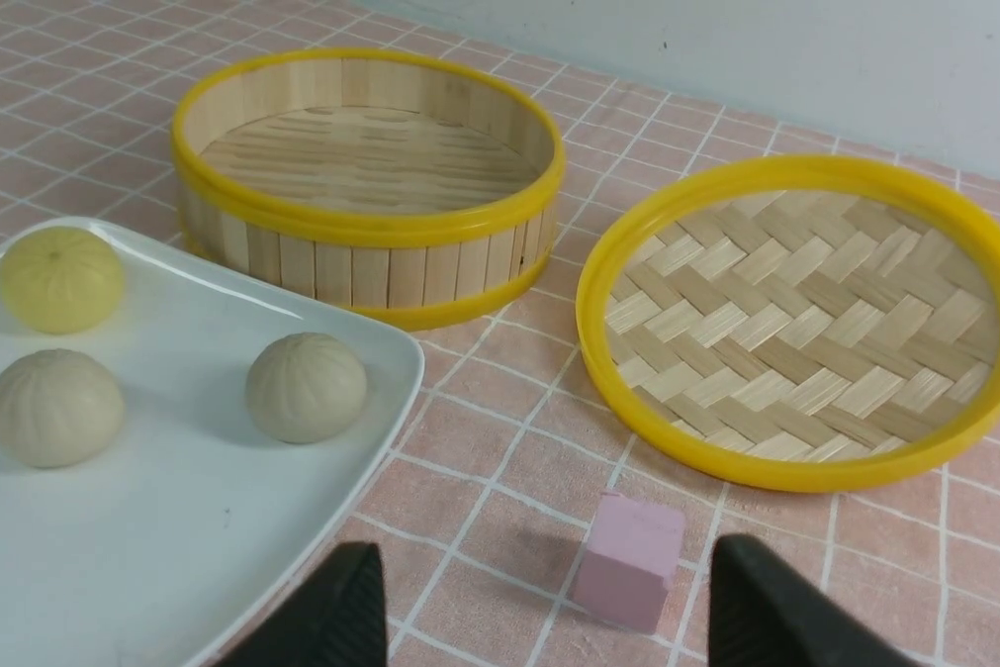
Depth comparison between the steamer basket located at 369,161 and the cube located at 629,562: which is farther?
It would be the steamer basket.

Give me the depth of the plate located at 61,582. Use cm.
Close to 33 centimetres.

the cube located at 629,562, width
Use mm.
roughly 33 millimetres

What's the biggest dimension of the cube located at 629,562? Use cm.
Around 5 centimetres, longest side.

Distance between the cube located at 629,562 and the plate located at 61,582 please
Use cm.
Approximately 21 centimetres.

